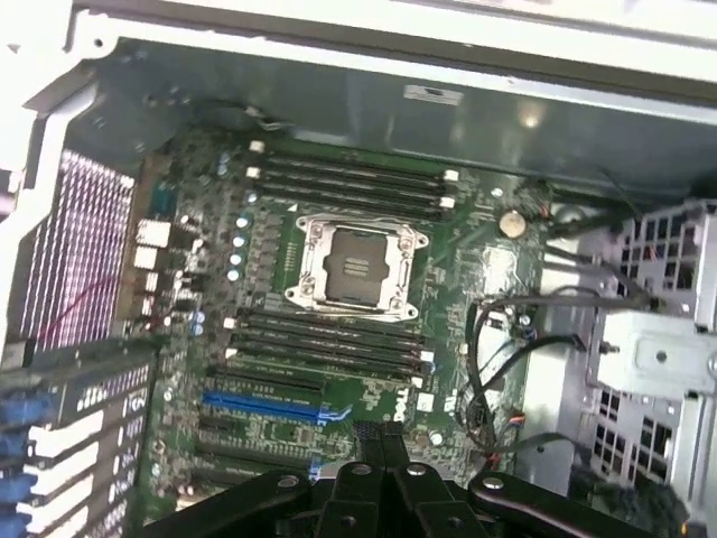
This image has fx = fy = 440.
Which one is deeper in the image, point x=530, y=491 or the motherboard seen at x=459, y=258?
The motherboard seen at x=459, y=258.

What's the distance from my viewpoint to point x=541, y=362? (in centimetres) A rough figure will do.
35 centimetres.

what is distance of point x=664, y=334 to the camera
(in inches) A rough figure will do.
10 inches.

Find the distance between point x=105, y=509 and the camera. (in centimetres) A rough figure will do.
30 centimetres.

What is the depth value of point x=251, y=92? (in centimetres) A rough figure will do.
27 centimetres.

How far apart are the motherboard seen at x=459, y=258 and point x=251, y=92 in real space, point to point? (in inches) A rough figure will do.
7 inches.

